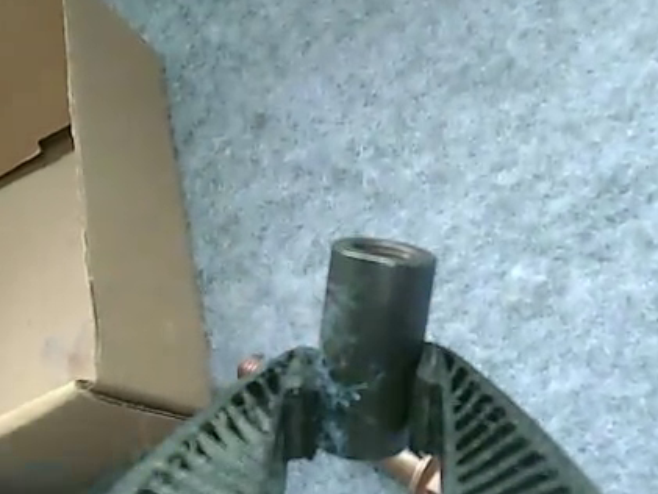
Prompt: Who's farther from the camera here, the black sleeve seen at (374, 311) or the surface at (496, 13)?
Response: surface at (496, 13)

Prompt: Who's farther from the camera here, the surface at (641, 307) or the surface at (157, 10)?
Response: surface at (157, 10)

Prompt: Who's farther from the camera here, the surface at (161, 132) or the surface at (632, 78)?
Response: surface at (161, 132)

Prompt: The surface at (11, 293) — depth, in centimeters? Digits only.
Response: 26.4

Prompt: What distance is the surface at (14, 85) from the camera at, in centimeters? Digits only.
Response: 26.0

